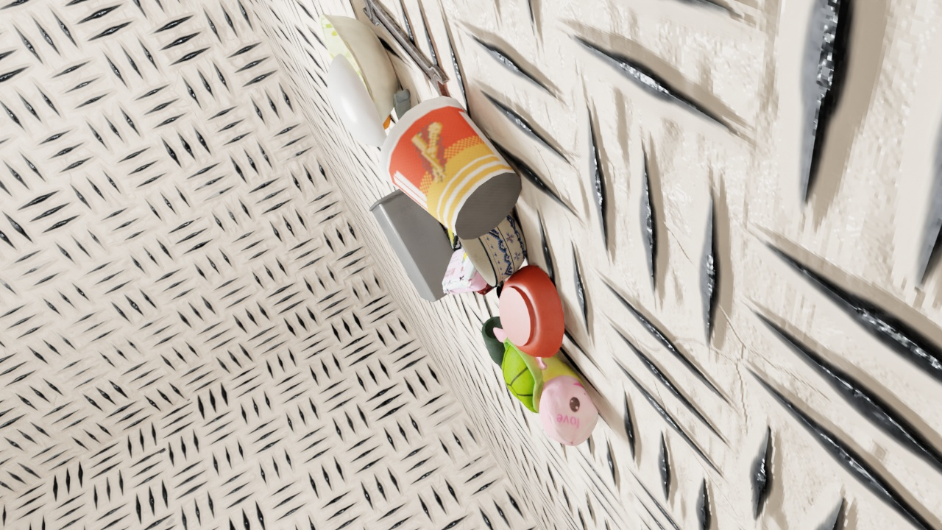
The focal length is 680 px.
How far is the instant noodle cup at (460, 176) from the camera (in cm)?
76.1
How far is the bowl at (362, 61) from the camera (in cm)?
104.9
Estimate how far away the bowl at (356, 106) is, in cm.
101.7
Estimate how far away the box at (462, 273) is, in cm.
104.3
